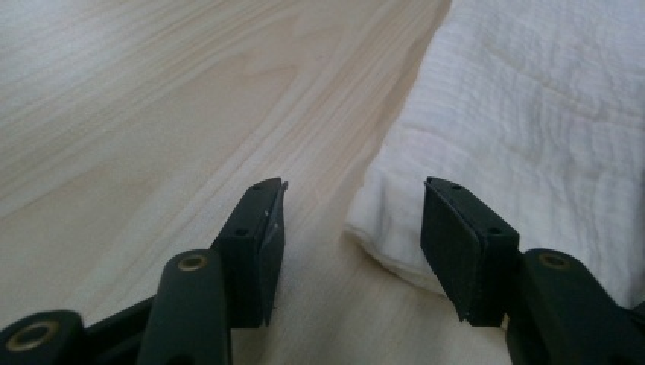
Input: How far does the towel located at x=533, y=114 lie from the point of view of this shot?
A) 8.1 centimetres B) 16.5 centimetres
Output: B
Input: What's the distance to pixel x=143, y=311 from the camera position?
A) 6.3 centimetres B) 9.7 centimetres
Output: A
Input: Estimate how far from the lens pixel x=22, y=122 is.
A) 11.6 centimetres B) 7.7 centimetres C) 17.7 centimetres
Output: A
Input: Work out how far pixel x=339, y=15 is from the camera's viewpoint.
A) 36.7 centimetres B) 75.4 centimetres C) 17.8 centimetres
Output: C
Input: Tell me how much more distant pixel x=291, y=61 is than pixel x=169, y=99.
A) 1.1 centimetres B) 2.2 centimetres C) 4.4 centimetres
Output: B
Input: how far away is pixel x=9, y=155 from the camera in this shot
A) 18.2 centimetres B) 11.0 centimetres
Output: B
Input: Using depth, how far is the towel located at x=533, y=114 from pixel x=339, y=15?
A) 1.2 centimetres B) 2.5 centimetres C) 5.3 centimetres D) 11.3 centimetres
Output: D
